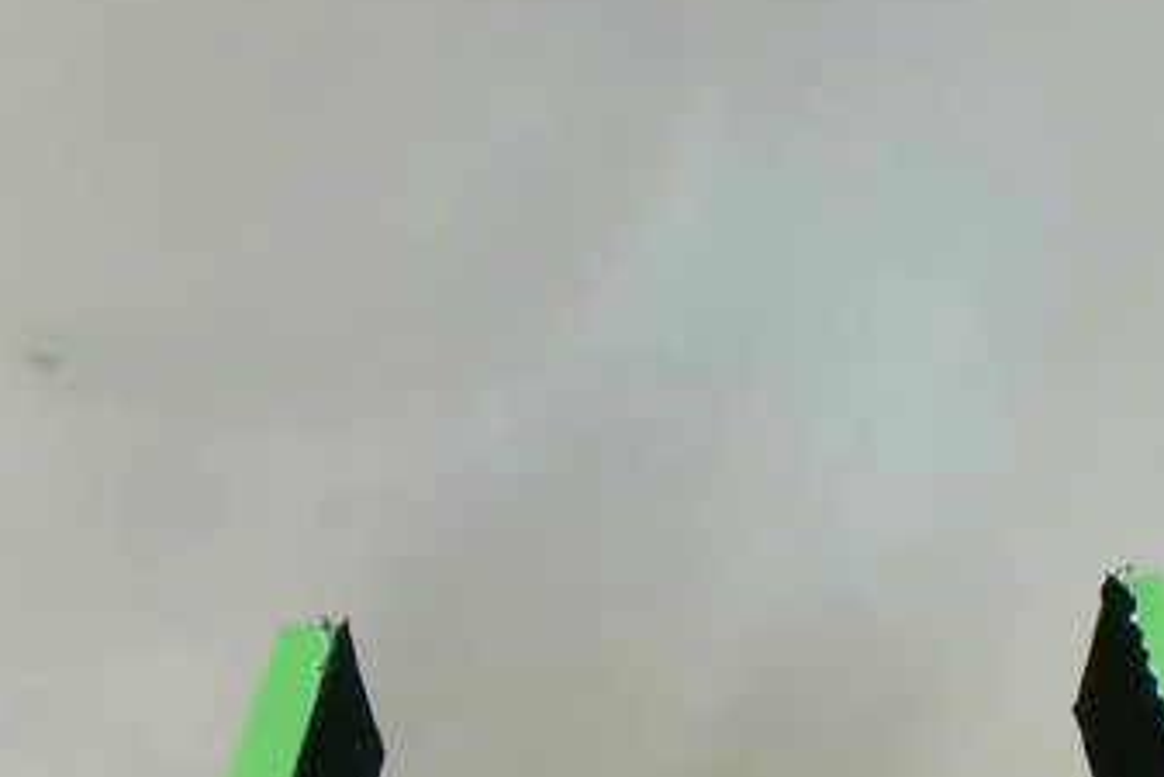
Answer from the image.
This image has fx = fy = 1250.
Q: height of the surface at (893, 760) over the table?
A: 0.0cm
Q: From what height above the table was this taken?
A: 33.3cm
